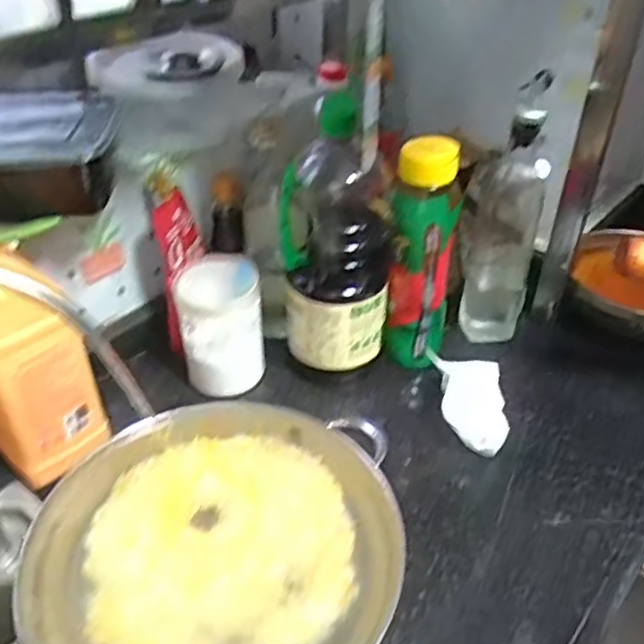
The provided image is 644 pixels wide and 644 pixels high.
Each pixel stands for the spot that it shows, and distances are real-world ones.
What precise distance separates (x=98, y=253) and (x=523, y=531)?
488 mm

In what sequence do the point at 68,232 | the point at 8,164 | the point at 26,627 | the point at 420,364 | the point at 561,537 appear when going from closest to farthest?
the point at 26,627 → the point at 8,164 → the point at 561,537 → the point at 68,232 → the point at 420,364

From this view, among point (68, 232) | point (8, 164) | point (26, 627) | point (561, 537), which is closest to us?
point (26, 627)

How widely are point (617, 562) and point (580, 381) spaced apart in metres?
0.223

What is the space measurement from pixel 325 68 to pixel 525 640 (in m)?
0.650

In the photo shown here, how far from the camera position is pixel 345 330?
675 mm

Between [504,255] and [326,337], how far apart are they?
0.781 ft

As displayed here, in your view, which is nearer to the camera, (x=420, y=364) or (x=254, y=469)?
(x=254, y=469)

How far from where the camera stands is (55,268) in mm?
653

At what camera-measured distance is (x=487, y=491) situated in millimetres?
617

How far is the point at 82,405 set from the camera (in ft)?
1.984

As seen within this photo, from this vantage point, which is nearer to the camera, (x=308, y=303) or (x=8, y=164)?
(x=8, y=164)

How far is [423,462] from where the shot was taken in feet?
2.071

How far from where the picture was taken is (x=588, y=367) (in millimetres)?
742

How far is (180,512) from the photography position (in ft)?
1.824

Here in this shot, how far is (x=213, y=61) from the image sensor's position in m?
0.677

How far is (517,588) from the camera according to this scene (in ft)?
1.784

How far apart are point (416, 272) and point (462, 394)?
126mm

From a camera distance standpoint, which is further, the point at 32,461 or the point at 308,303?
the point at 308,303

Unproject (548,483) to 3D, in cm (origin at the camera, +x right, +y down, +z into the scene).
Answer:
(21.2, 15.1, 62.7)

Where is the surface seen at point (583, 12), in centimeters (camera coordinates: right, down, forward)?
(23.9, -28.3, 61.5)

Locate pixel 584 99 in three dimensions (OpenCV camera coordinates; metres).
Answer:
(0.274, -0.232, 0.701)

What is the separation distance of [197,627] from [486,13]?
0.567m
